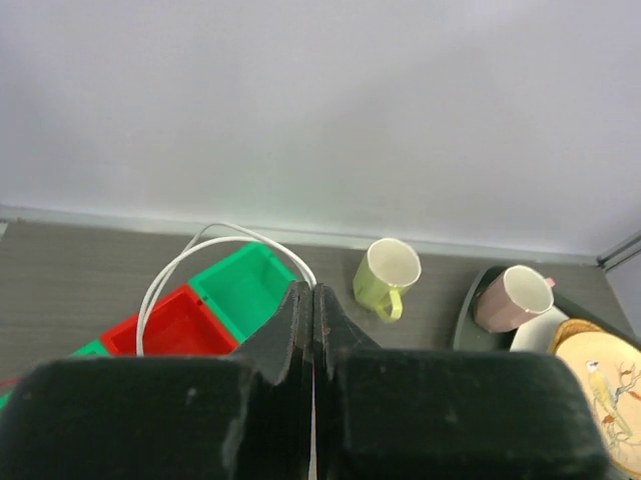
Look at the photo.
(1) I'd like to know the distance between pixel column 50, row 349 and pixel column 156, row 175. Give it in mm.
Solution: 275 mm
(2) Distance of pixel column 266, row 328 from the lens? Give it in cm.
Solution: 9.5 cm
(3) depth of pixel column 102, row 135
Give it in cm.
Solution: 51.7 cm
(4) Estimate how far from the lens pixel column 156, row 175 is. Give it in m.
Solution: 0.583 m
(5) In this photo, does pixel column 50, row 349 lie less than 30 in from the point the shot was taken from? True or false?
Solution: True
